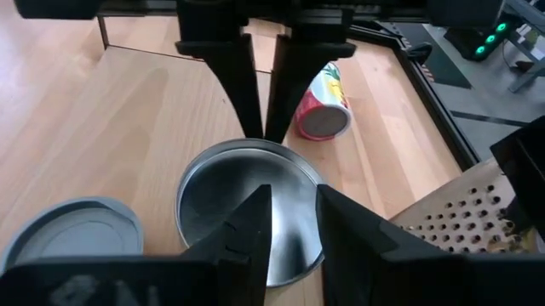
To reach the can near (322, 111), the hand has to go right.
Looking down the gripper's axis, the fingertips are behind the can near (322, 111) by 213 millimeters.
